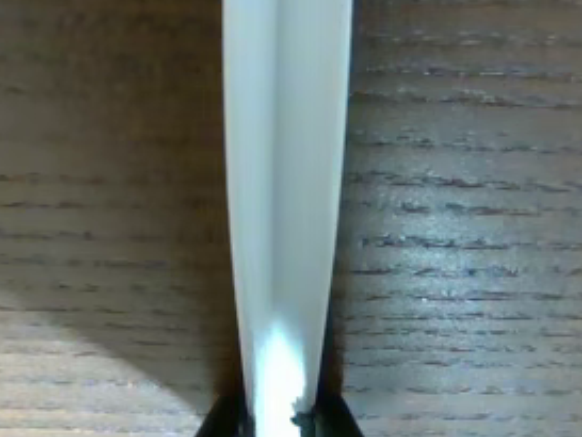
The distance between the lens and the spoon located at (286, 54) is 6.4 cm.
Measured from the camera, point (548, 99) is 6.9 cm away.
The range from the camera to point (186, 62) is 6.4 cm.
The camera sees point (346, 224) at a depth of 7.7 cm.
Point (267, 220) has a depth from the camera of 7.5 cm.
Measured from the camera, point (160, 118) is 6.8 cm away.
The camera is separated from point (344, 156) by 7.1 cm.
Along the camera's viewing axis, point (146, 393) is 9.3 cm out.
